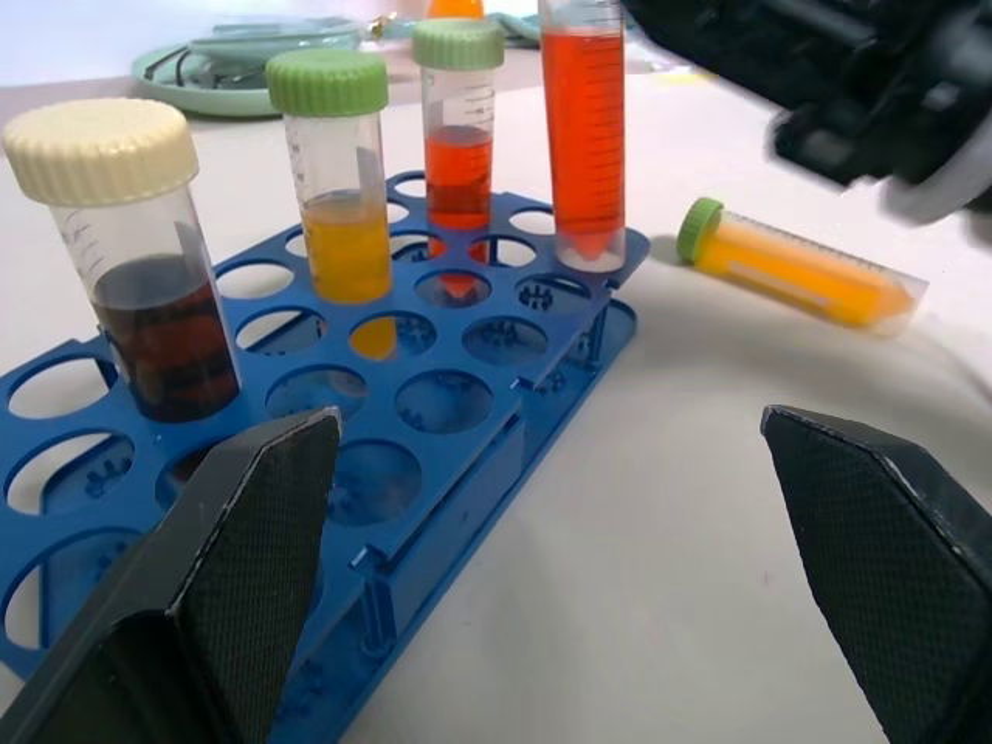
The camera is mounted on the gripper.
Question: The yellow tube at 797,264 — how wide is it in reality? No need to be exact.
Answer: I'd say 3 cm.

